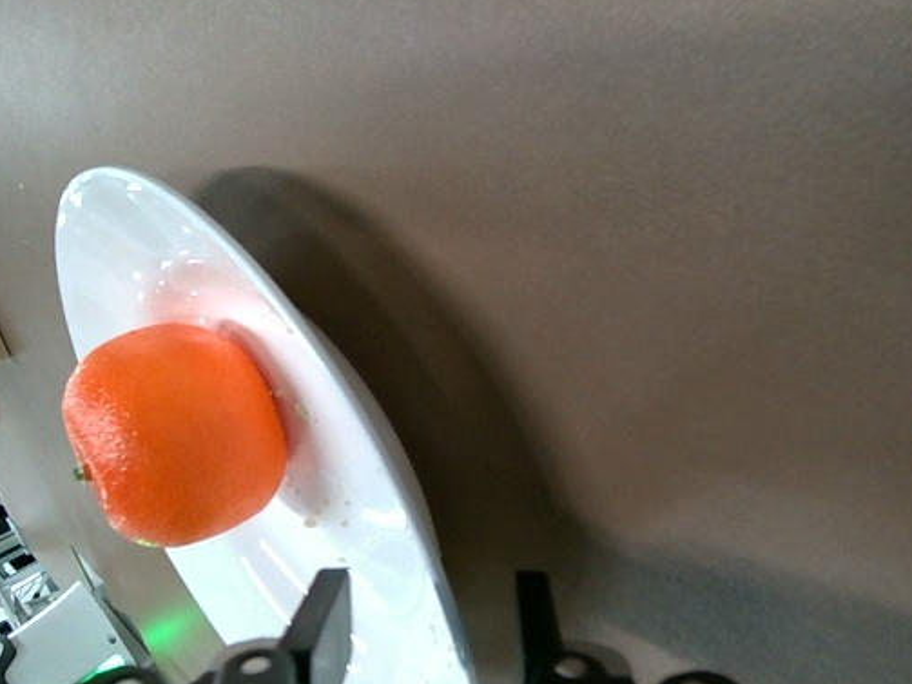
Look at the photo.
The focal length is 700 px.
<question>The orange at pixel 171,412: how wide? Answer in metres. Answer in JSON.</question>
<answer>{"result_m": 0.056}</answer>
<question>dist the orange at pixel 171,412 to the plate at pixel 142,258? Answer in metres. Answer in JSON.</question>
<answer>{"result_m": 0.061}</answer>
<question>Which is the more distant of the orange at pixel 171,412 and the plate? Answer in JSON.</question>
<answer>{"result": "plate"}</answer>
